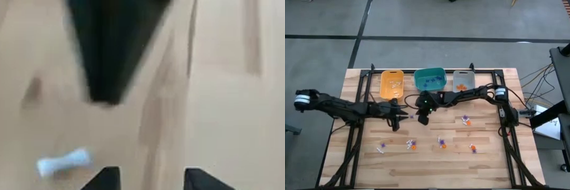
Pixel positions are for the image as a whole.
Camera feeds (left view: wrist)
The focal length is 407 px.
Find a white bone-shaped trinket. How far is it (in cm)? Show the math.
Pixel: (64, 161)
Edge pixels: (36, 170), (90, 155)
Span in pixels = sqrt((90 - 36)^2 + (170 - 155)^2) = 56 px
Physical span: about 2.7 cm
Distance from the camera = focal length * physical span / span in pixels = 407 * 2.7 / 56 = 19.6 cm
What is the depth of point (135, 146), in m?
0.207
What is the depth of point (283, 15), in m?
0.278
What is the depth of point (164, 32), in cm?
25.9
